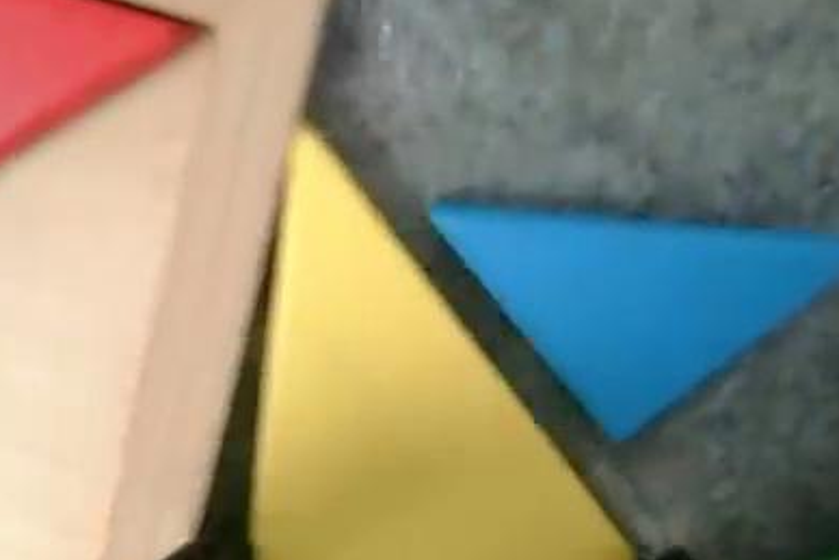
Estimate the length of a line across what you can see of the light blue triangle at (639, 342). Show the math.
True span ≈ 2.4 cm
Edge pixels: (632, 434), (649, 219)
Span in pixels = √((649 - 632)² + (434 - 219)²) = 216 px
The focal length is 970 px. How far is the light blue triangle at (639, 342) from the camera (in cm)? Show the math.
Distance = focal length × true span / span in pixels = 970 × 2.4 / 216 = 10.8 cm
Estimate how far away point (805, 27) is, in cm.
10.8
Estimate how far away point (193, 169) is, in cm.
10.4
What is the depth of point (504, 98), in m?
0.110
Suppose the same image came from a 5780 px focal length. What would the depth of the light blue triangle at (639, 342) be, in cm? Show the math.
Distance = focal length × true span / span in pixels = 5780 × 2.4 / 216 = 64.2 cm
